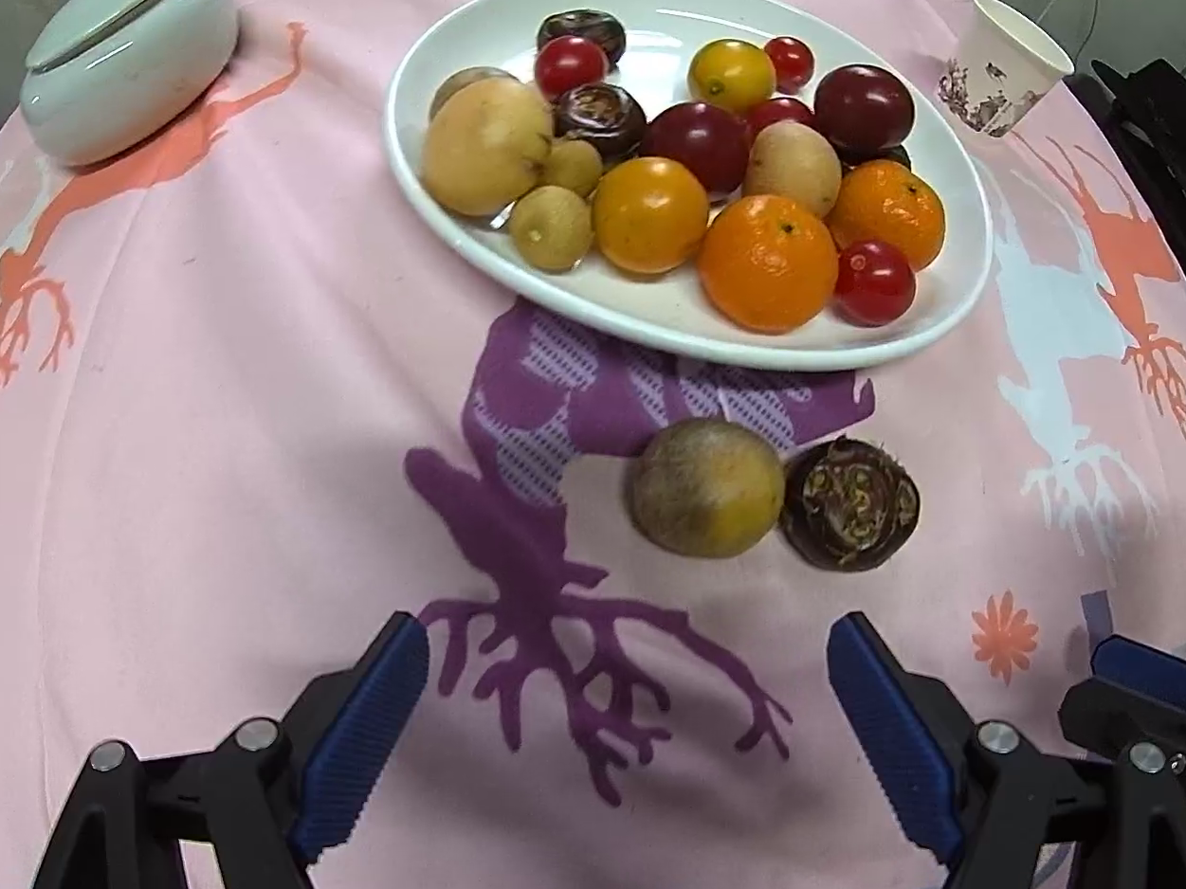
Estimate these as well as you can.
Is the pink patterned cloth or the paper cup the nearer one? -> pink patterned cloth
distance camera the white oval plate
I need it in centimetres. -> 15.2
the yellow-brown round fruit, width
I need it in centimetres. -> 4.4
